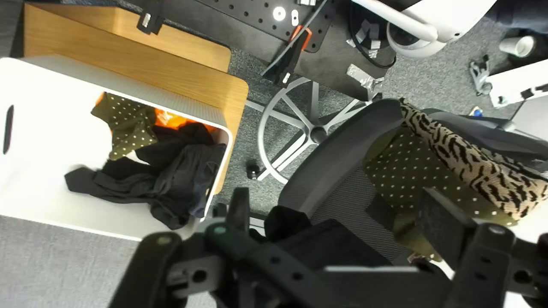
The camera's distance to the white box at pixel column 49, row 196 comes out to 0.65m.
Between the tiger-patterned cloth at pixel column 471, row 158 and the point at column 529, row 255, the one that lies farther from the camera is the tiger-patterned cloth at pixel column 471, row 158.
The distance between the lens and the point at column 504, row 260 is 0.09m.
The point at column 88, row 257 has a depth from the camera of 1.70m.
